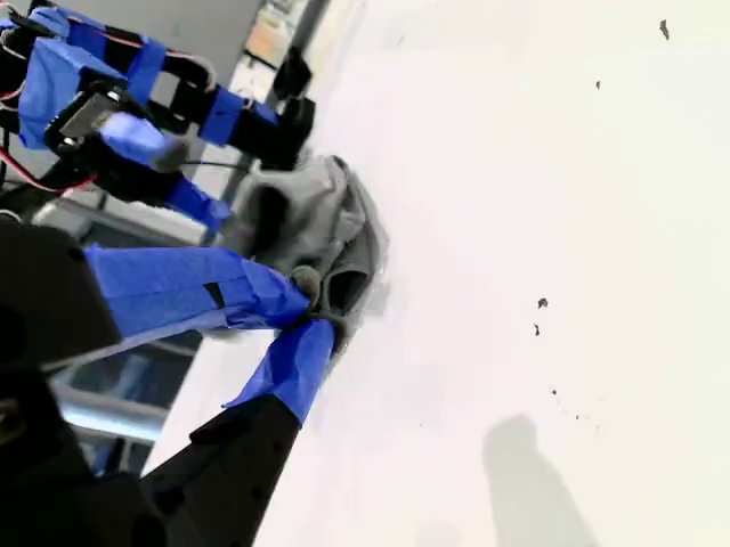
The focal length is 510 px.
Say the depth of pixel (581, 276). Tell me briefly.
Pixel (581, 276) has a depth from the camera of 6.0 inches.
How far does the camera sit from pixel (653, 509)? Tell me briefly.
The camera depth at pixel (653, 509) is 4.5 inches.
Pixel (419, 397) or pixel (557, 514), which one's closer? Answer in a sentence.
Pixel (557, 514) and pixel (419, 397) differ in depth, and the closer of them is pixel (557, 514).
